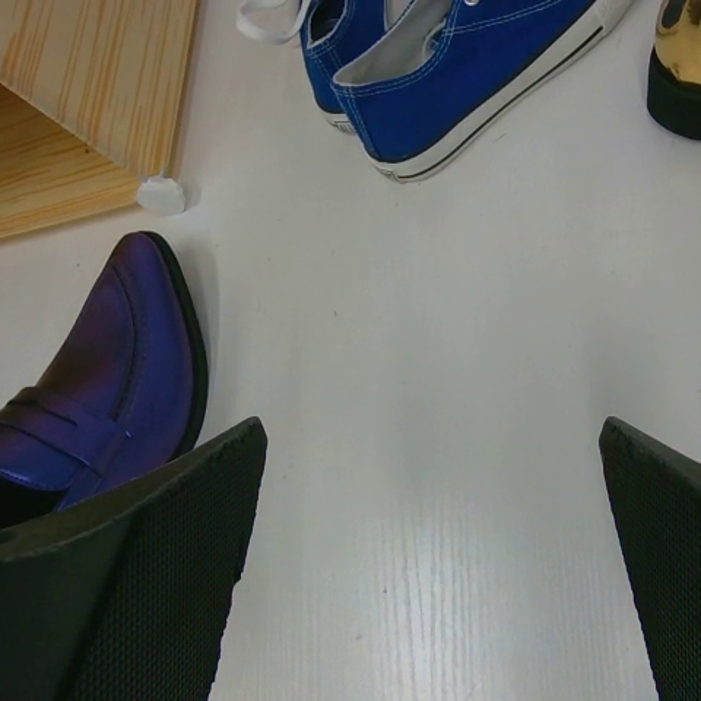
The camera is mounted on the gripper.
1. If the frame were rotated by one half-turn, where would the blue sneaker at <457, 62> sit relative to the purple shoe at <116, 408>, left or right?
left
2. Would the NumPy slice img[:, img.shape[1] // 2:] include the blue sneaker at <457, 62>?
yes
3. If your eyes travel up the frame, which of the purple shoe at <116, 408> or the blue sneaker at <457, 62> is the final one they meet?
the blue sneaker
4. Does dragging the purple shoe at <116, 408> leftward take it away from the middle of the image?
yes
